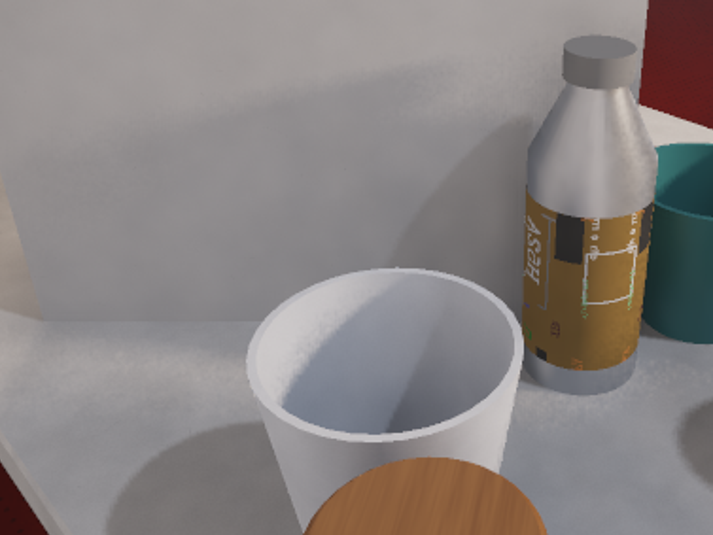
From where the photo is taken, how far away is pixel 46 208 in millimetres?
447

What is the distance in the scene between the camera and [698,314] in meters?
0.409

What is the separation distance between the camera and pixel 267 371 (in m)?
0.297

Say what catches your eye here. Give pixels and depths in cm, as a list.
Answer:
- bottle [589,224]: 34.9 cm

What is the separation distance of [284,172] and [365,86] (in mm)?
61

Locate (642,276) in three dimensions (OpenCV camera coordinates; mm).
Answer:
(128, 5, 375)

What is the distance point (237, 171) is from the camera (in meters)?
0.422

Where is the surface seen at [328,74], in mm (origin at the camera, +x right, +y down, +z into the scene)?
(-12, -87, 389)

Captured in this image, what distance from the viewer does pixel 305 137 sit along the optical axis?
40.8 cm

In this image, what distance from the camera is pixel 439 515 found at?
21.8 cm

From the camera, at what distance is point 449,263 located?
0.436 meters

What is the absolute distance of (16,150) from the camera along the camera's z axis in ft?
1.415
